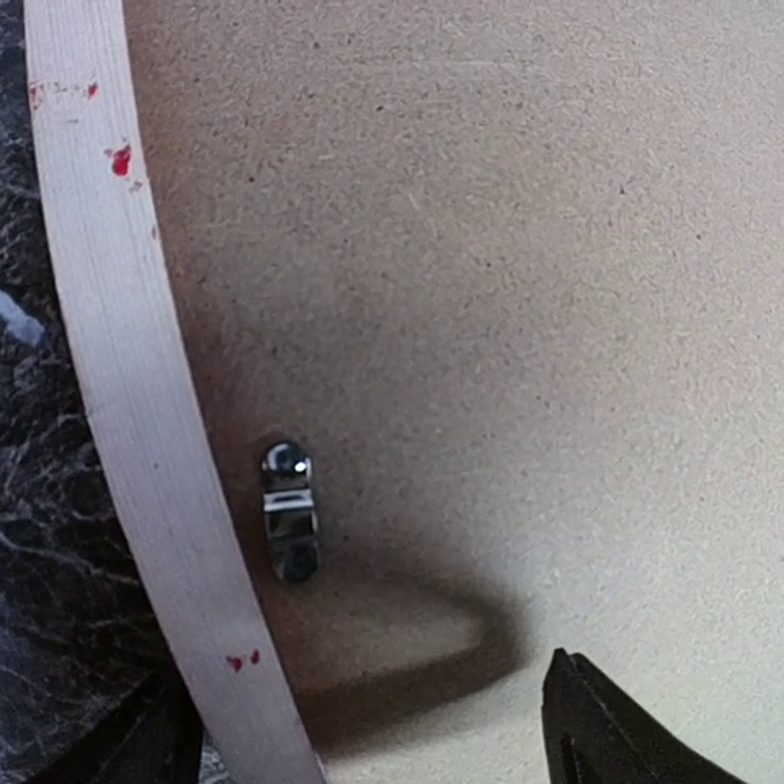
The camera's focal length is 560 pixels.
(1) up or down in the picture so the gripper points at the small metal turn clip near 291,510
Solution: up
(2) The small metal turn clip near 291,510: left or right of the hand?
Solution: left
(3) Along the line the hand is pointing, how far ahead of the fingertips does the small metal turn clip near 291,510 lie?
Solution: 1.6 cm
